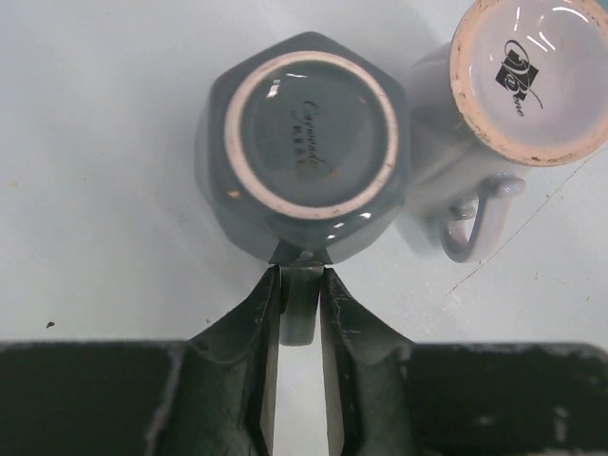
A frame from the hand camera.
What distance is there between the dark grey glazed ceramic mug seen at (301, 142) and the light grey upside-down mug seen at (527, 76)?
About 9.0 cm.
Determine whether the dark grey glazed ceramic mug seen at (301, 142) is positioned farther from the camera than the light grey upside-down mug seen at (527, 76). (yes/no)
No.
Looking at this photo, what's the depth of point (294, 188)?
About 9.6 cm.
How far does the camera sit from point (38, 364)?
About 3.3 cm.
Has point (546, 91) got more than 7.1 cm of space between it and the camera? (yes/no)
Yes.
